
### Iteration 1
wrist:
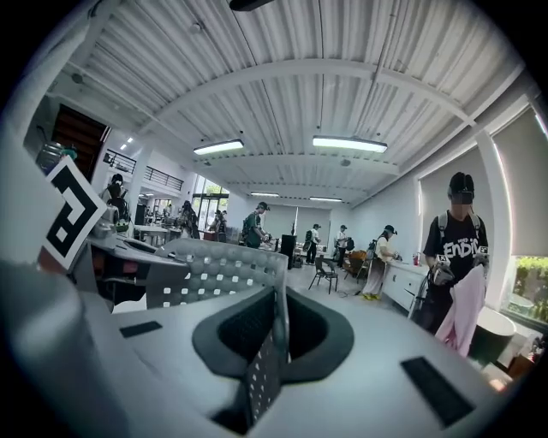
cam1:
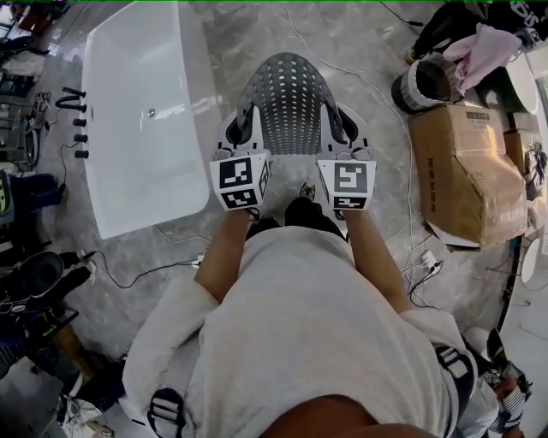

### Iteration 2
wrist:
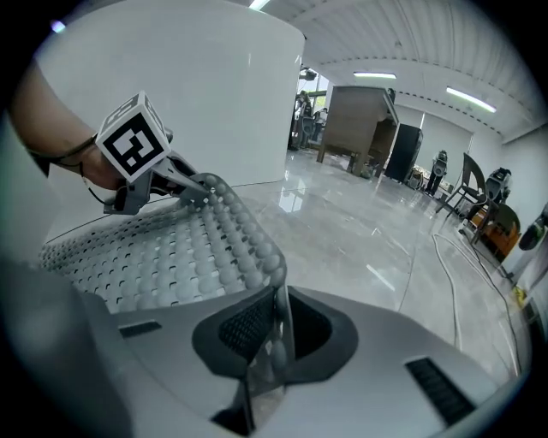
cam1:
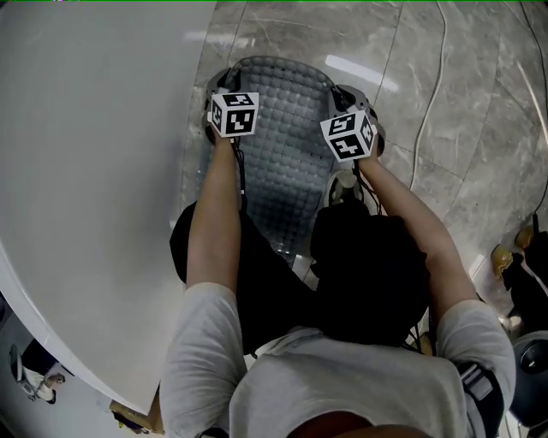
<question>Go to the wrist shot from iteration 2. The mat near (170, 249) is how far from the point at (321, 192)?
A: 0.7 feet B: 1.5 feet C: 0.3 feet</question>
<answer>B: 1.5 feet</answer>
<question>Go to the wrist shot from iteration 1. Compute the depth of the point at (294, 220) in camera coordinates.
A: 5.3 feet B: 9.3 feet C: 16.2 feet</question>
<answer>C: 16.2 feet</answer>
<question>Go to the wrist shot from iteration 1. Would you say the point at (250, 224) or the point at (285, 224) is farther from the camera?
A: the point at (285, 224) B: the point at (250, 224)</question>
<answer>A: the point at (285, 224)</answer>
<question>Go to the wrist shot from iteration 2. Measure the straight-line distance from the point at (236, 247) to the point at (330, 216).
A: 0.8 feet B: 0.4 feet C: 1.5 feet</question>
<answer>A: 0.8 feet</answer>
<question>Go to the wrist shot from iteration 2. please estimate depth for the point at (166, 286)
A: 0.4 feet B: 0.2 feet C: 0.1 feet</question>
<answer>A: 0.4 feet</answer>
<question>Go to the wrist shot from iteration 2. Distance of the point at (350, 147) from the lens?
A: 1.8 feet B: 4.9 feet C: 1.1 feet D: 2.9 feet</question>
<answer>D: 2.9 feet</answer>
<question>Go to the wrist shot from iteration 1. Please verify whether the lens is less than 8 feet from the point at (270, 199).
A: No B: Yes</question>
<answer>A: No</answer>
